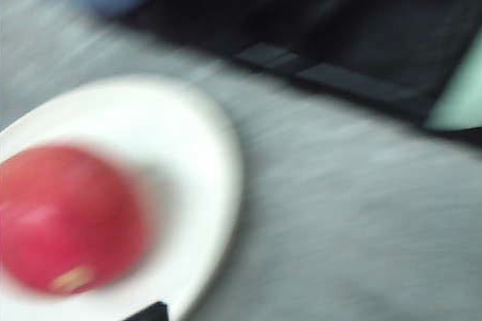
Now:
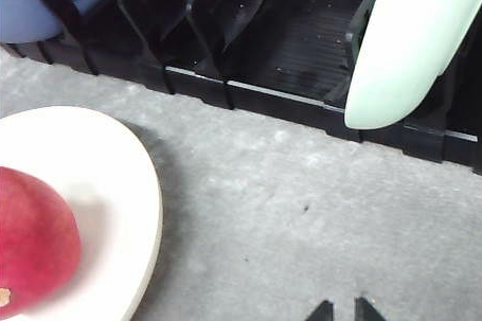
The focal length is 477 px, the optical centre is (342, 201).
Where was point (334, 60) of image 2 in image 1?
[414, 55]
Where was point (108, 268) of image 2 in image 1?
[176, 247]
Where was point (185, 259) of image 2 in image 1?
[253, 245]
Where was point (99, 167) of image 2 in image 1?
[170, 147]
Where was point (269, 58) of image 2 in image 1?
[347, 49]
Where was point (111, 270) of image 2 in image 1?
[179, 250]
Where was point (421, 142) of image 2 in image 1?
out of view
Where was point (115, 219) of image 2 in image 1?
[185, 200]
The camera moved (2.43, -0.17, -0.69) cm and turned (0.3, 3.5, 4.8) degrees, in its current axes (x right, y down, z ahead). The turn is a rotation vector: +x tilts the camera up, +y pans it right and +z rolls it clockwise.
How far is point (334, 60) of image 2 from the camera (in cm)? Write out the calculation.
Same point in image 1: (414, 55)
Lens distortion: small
Corrected for the turn = (414, 55) rotated by (-0.3, -3.5, -4.8) degrees = (372, 54)
Parallax in x = 372 - 334 = 38 px
Pixels from centre = 372 - 342 = 30 px
Depth = (focal length * move right - pixels from centre * move ahead) / parallax = (477 * 2.43 - 30 * (-0.69)) / 38 = (1159.11 - (-20.7)) / 38 = 1179.81 / 38 = 31.0 cm
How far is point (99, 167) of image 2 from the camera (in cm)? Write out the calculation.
Same point in image 1: (170, 147)
Lens distortion: small
Corrected for the turn = (170, 147) rotated by (-0.3, -3.5, -4.8) degrees = (132, 164)
Parallax in x = 132 - 99 = 33 px
Pixels from centre = 132 - 342 = -210 px
Depth = (focal length * move right - pixels from centre * move ahead) / parallax = (477 * 2.43 - (-210) * (-0.69)) / 33 = (1159.11 - 144.9) / 33 = 1014.21 / 33 = 30.7 cm
